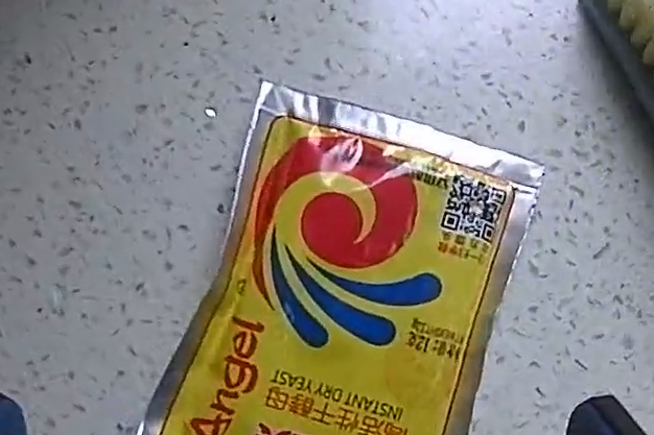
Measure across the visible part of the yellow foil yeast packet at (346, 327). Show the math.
True span: about 6.2 cm
Opposite edges: (213, 284), (480, 370)
Span in the image = sqrt((480 - 213)^2 + (370 - 284)^2) = 281 px
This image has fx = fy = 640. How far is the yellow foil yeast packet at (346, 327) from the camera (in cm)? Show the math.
Depth = focal length * true span / span in the image = 640 * 6.2 / 281 = 14.1 cm
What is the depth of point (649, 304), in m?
0.137
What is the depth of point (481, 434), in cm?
13.4
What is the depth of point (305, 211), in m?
0.142
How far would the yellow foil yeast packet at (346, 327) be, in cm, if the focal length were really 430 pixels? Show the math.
Depth = focal length * true span / span in the image = 430 * 6.2 / 281 = 9.5 cm
